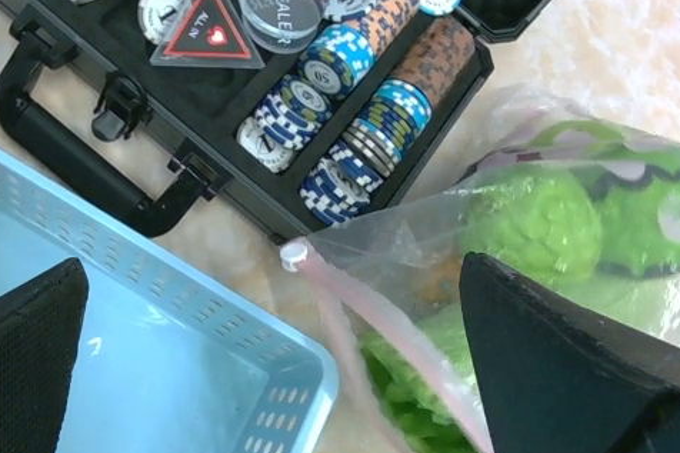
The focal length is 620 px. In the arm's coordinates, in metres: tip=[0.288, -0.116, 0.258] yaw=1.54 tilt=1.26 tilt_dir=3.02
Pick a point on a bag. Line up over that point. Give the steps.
Bag: at (589, 202)
Spot straight below the gripper: (162, 367)
Offset right in the image: about 0.196 m
Offset up in the image: about 0.075 m
Image right, in the arm's axes = (cos(yaw), sin(yaw)) = (cos(1.54), sin(1.54)) = (0.031, 1.000)
Image up, in the arm's axes = (-sin(yaw), cos(yaw)) = (-1.000, 0.031)
Move = offset right * image right + offset up * image up = 0.196 * (0.031, 1.000) + 0.075 * (-1.000, 0.031) = (-0.069, 0.198) m
New position = tip + move = (0.288, -0.116) + (-0.069, 0.198) = (0.219, 0.082) m
Distance to move = sqrt((-0.069)^2 + 0.198^2) = 0.210 m
Lined up before moving (within 0.02 m)? 0.210 >= 0.02, so no
